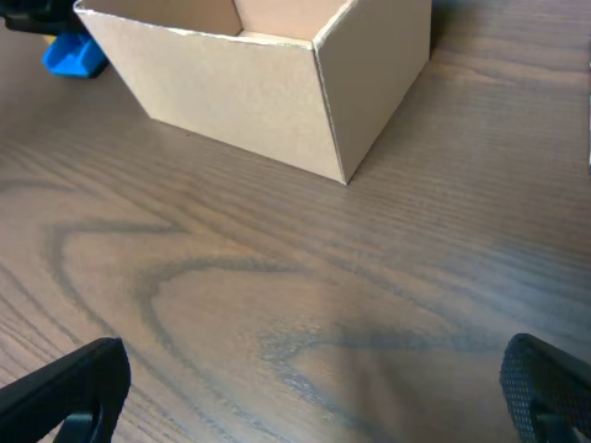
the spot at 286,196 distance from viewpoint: 259 millimetres.
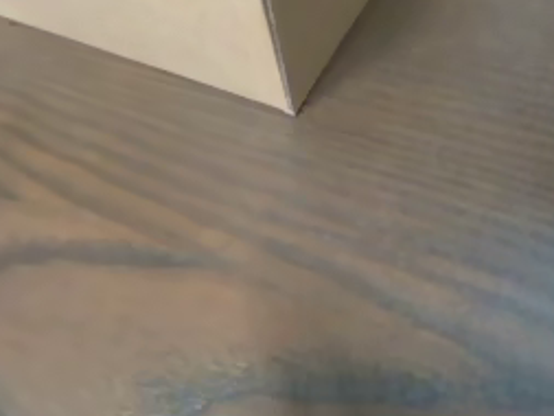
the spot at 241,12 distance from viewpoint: 214 millimetres.
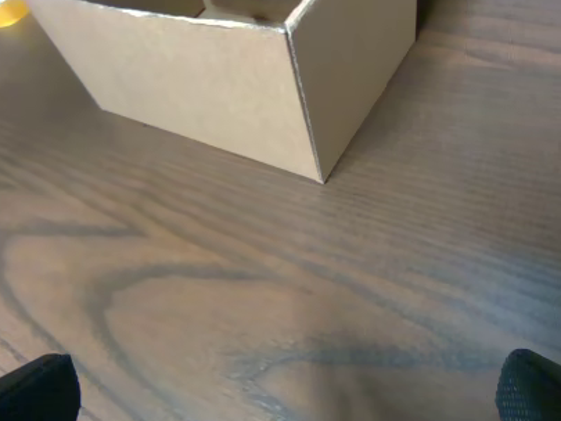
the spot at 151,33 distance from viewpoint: 219 millimetres.
